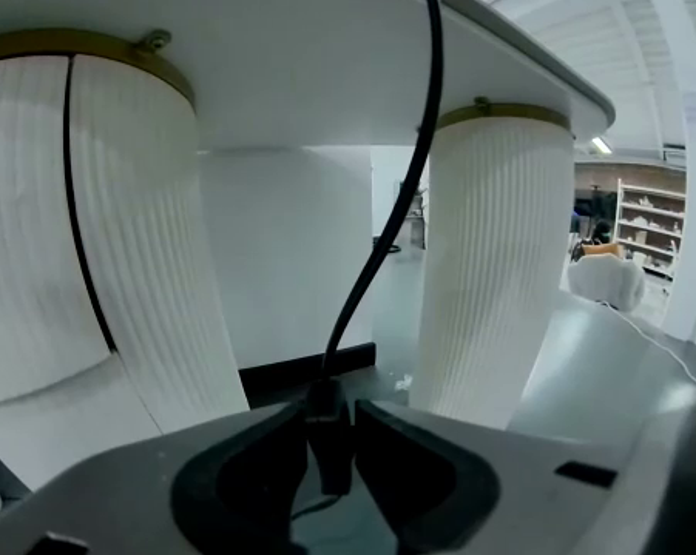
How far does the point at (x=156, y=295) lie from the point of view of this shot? ~160 millimeters.
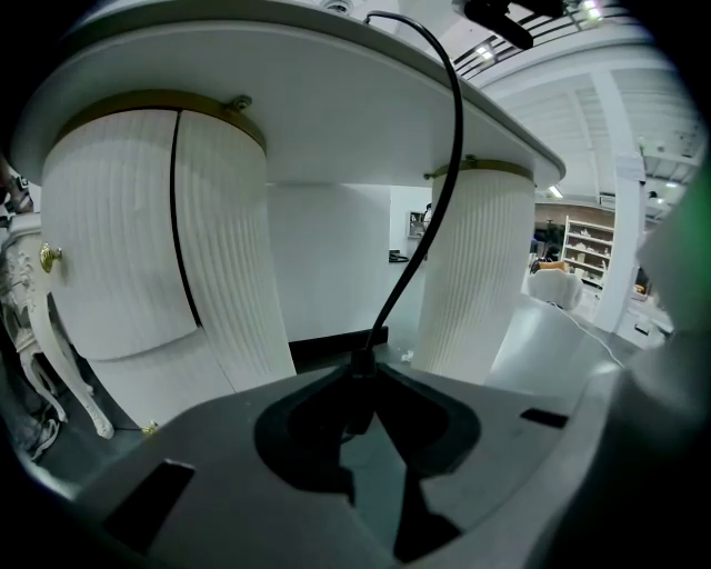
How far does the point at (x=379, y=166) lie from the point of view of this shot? ~386 millimeters.
